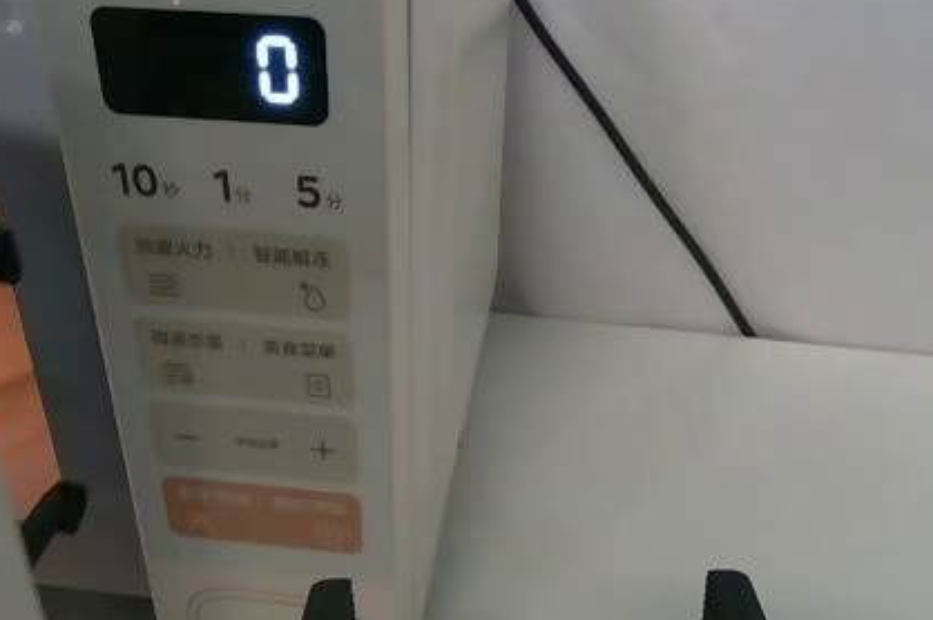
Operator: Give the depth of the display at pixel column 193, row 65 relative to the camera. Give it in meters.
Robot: Approx. 0.193m
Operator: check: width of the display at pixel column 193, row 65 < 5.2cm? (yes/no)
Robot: Yes
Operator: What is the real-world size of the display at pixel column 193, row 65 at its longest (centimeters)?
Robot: Approx. 5.2cm
